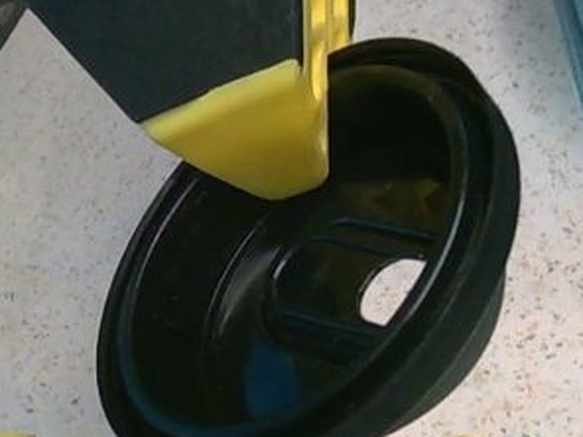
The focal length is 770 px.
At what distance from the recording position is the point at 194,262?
167mm

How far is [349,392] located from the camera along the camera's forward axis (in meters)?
0.108

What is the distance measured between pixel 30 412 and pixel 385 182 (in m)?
0.349

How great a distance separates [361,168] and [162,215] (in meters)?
0.045

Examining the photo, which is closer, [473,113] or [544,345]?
[473,113]

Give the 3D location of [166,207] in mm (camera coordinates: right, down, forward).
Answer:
(-28, -2, 169)

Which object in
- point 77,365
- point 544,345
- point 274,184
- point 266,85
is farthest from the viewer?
point 77,365

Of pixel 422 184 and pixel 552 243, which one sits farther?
pixel 552 243

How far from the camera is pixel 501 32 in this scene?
1.486 feet

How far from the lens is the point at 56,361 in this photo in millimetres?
448

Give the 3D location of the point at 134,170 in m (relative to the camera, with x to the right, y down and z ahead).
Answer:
(-0.105, -0.033, 0.508)

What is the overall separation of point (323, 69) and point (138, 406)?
0.074m

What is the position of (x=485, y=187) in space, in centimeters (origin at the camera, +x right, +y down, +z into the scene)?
(2.8, -0.5, 11.5)

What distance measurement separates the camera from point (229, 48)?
5.49 inches

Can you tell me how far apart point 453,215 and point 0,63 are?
0.614 metres

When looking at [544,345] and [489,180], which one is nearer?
[489,180]

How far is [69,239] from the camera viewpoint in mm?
496

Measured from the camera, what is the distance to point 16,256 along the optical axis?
50.8 centimetres

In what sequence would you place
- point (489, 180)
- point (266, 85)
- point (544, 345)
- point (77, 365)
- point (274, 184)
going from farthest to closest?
1. point (77, 365)
2. point (544, 345)
3. point (274, 184)
4. point (266, 85)
5. point (489, 180)

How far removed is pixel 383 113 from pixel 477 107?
0.029m

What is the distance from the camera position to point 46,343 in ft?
1.503

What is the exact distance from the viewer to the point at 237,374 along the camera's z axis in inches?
5.97
